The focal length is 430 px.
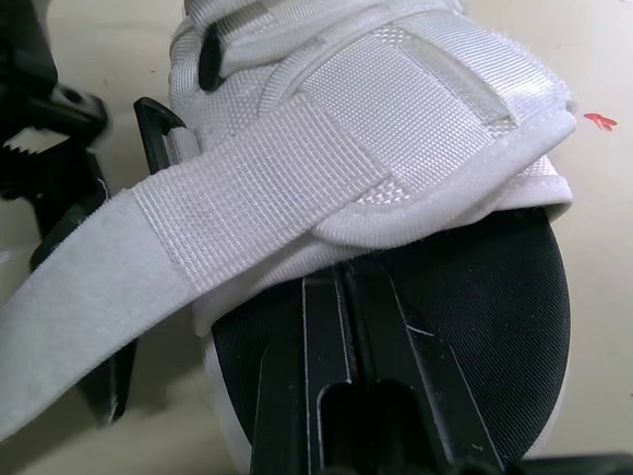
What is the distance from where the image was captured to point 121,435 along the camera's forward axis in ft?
0.329

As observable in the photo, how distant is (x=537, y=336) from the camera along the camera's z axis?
0.096 m

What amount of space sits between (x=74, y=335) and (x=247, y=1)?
0.288 feet

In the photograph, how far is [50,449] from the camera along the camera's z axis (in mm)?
98

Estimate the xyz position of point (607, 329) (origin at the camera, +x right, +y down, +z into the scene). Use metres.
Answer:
(0.087, 0.027, 0.127)

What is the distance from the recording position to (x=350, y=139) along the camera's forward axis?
0.290 ft

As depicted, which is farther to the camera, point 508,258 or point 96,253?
point 508,258

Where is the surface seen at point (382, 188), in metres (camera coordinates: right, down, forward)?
(0.013, -0.010, 0.085)

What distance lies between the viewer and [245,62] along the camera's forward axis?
109mm

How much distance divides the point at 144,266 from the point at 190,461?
51 millimetres

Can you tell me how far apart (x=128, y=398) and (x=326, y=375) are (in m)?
0.069

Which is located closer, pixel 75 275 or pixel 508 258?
pixel 75 275

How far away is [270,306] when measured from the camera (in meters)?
0.093

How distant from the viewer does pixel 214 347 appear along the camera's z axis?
0.095 m

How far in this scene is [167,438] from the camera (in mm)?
100

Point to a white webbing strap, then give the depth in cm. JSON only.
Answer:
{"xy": [229, 206], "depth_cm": 8.3}

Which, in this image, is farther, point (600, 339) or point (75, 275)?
point (600, 339)

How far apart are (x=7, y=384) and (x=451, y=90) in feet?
0.367
